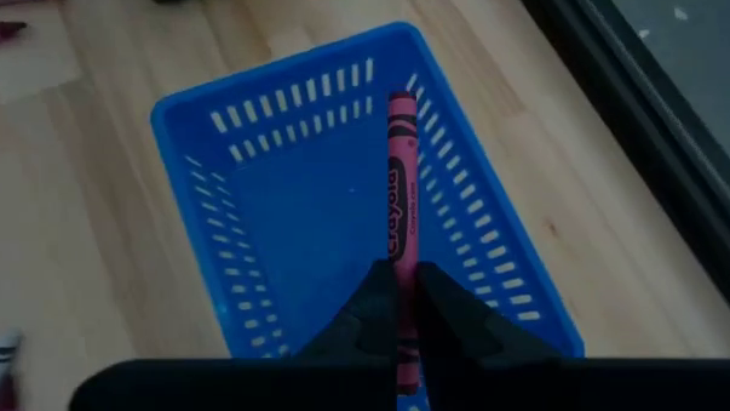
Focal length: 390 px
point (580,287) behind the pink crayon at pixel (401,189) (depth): 10 centimetres
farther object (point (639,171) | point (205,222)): point (639,171)
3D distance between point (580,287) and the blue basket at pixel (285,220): 16 centimetres
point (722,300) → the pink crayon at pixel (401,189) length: 22 centimetres
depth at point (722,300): 21 centimetres
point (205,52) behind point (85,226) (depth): 3 centimetres
